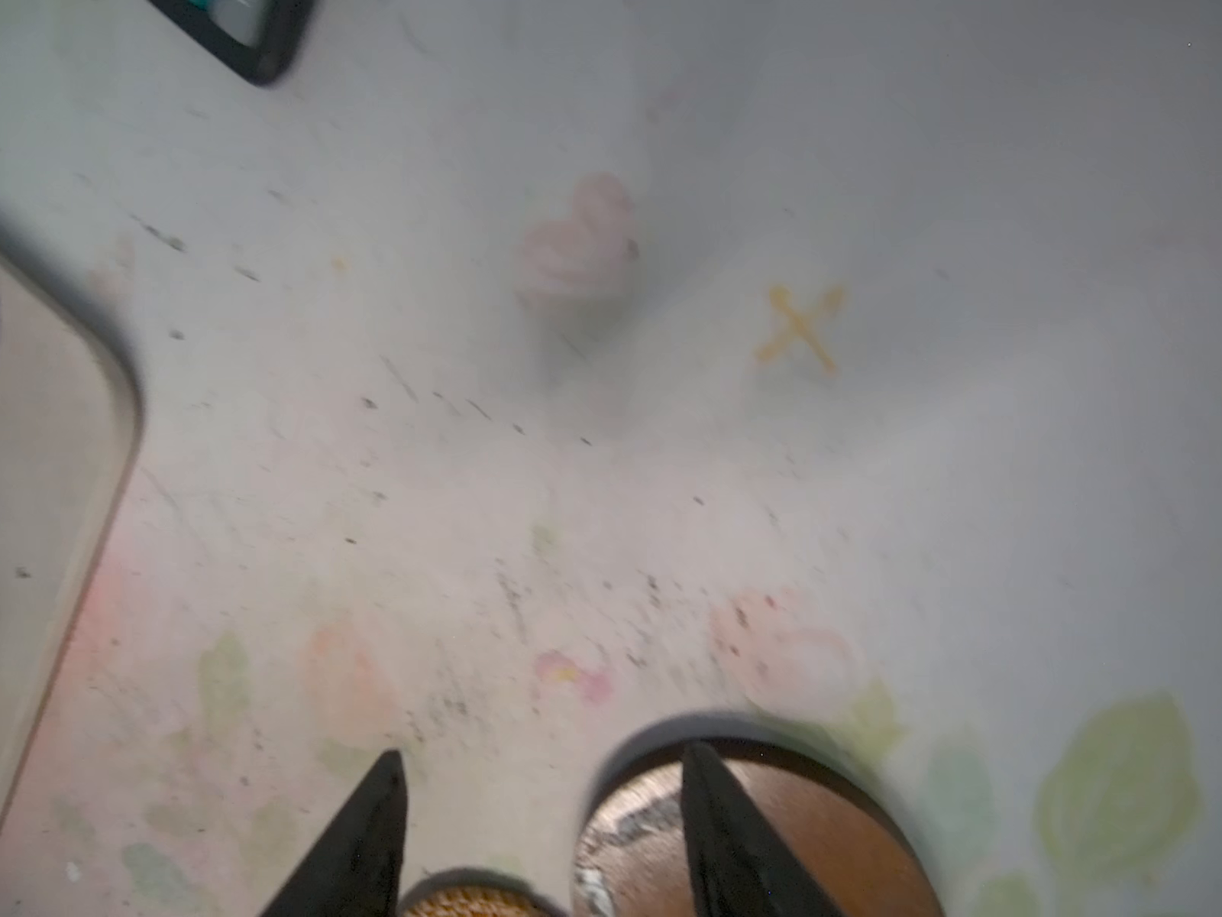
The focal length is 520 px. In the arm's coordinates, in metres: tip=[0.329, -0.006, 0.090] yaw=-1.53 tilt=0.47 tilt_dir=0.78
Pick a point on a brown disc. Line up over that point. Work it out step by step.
Brown disc: at (838, 829)
Where the gripper would land: (609, 613)
Error right in the image ≈ 0.067 m
Error up in the image ≈ -0.049 m
Image right, in the arm's axes = (cos(yaw), sin(yaw)) = (cos(-1.53), sin(-1.53)) = (0.041, -0.999)
Image up, in the arm's axes = (-sin(yaw), cos(yaw)) = (0.999, 0.041)
Move = error right × image right + error up × image up = 0.067 × (0.041, -0.999) + (-0.049) × (0.999, 0.041) = (-0.046, -0.069) m
New position = tip + move = (0.329, -0.006) + (-0.046, -0.069) = (0.283, -0.075) m
Distance to move = √((-0.046)² + (-0.069)²) = 0.083 m
Lined up already (within 0.02 m)? 0.083 ≥ 0.02, so no
